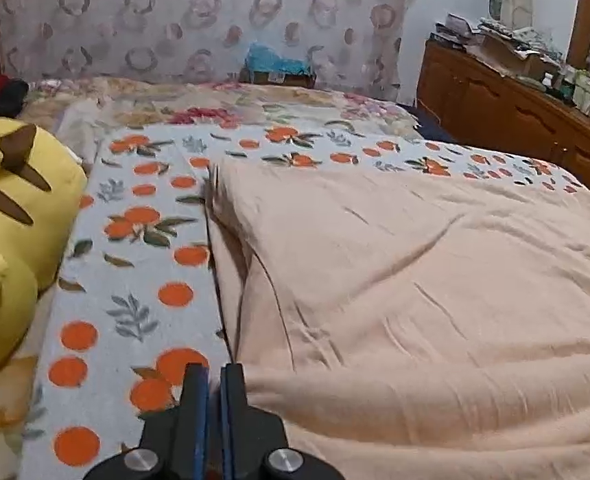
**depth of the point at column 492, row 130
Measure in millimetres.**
1830 mm

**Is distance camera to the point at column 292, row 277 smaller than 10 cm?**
no

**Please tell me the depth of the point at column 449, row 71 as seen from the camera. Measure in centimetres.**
210.5 cm

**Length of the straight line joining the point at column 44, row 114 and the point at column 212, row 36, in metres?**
1.231 m

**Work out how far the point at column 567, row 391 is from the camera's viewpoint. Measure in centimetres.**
19.3 cm

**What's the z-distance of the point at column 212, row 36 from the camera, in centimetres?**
194.3 cm

